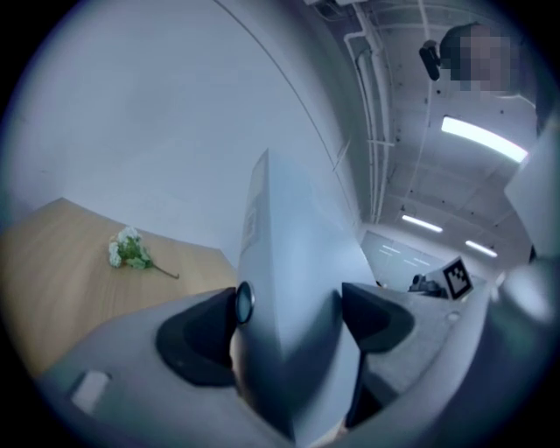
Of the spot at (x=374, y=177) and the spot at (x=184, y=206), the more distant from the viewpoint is the spot at (x=374, y=177).
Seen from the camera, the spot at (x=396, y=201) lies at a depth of 353.5 centimeters.
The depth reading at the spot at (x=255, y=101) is 68.0 centimeters.
